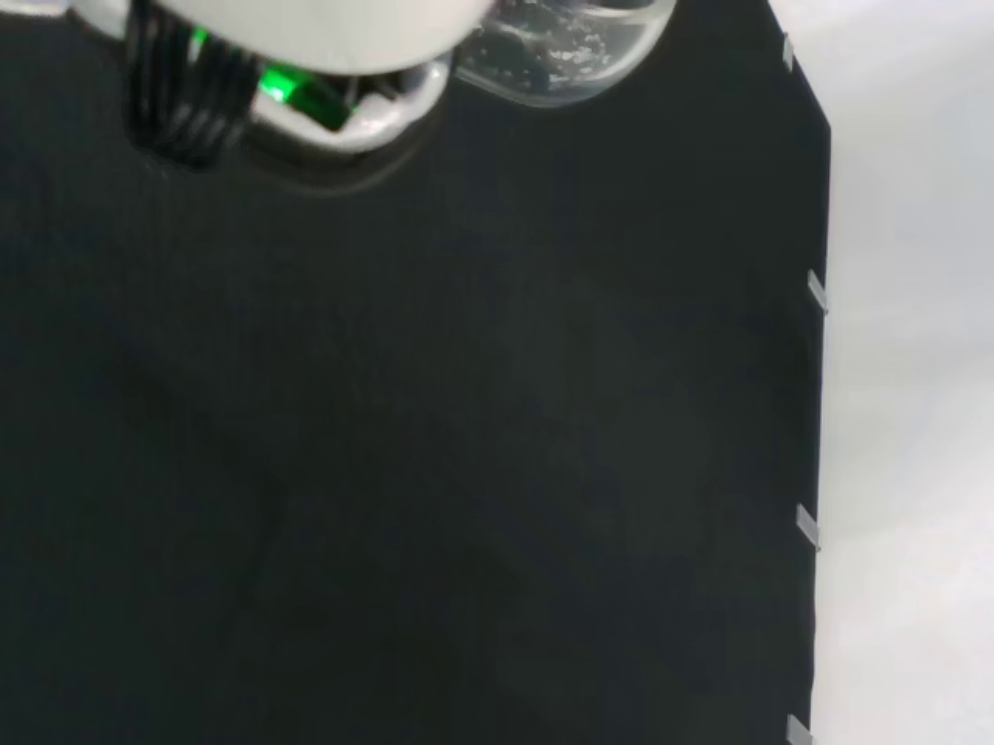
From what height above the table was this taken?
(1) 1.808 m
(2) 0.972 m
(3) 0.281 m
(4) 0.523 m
3
